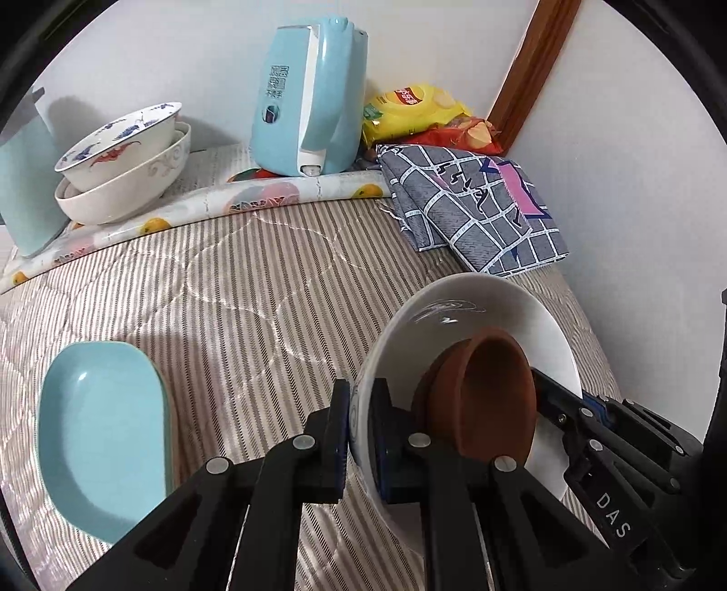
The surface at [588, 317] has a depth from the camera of 41.2 centimetres.
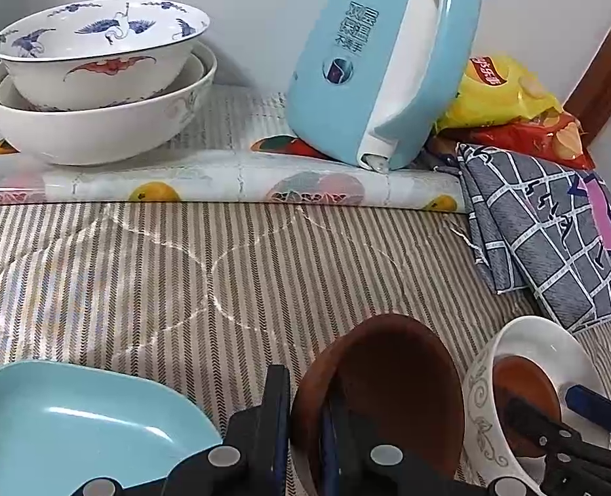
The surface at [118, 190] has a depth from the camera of 26.4 centimetres.
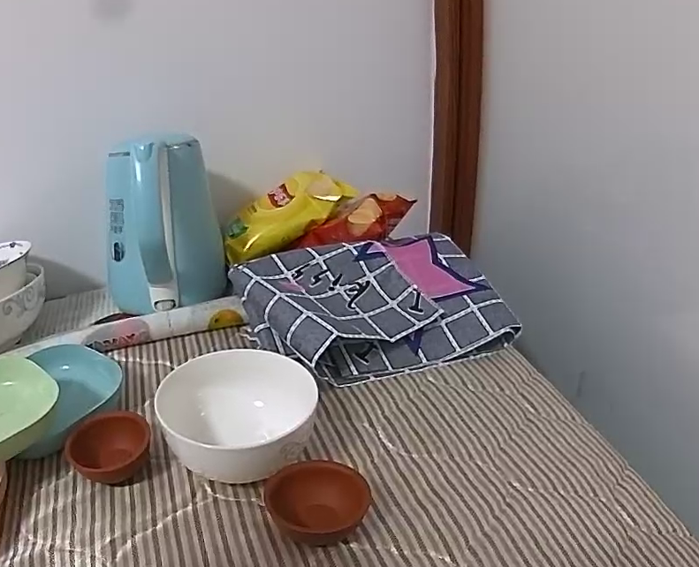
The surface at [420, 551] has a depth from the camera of 32.9 centimetres.
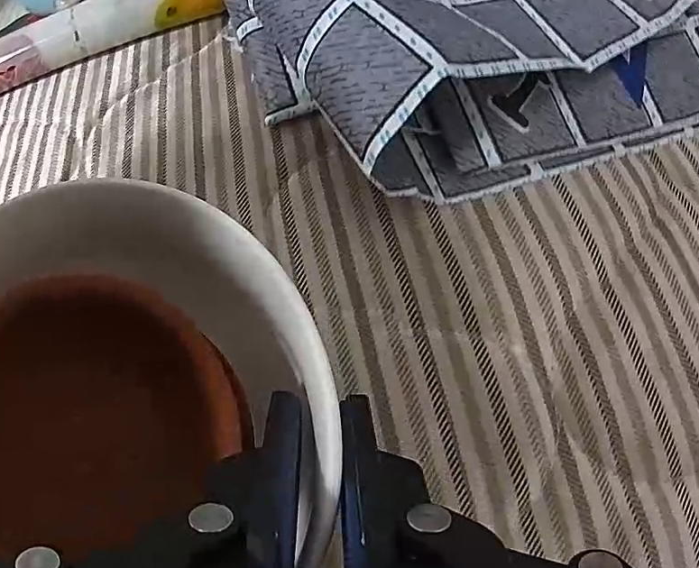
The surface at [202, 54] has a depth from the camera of 24.1 centimetres.
